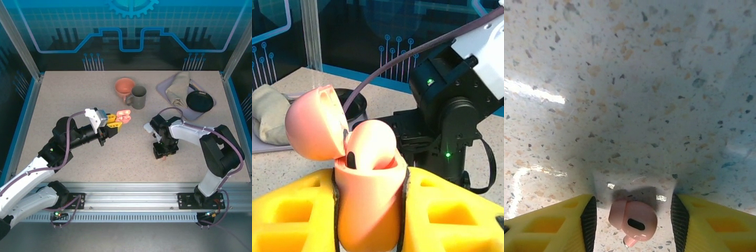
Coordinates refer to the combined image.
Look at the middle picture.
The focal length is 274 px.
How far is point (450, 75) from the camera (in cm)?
24.3
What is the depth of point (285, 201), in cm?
6.9
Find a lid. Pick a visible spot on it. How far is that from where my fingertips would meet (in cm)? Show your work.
Where the fingertips would meet: at (369, 185), depth ≈ 9.3 cm
Lid: at (316, 124), depth ≈ 7.3 cm
Ahead = object depth - fingertip depth = 7.3 - 9.3 = -2.0 cm
Right of the fingertips ≈ -1.5 cm
Down from the fingertips ≈ -2.4 cm
Total distance = √(ahead² + right² + down²) = √((-2.0)² + (-1.5)² + (-2.4)²) = 3.5 cm
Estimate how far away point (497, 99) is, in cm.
25.1
